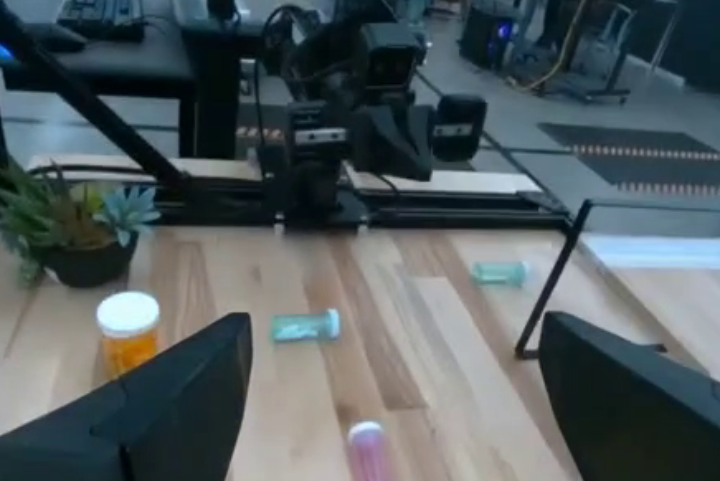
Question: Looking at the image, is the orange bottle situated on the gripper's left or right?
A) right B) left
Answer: B) left

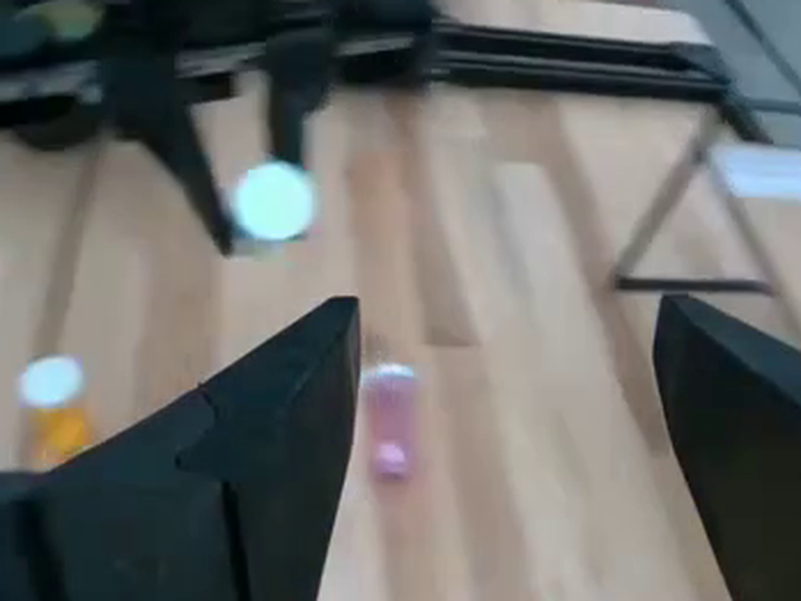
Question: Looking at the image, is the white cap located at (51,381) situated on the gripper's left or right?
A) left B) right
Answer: A) left

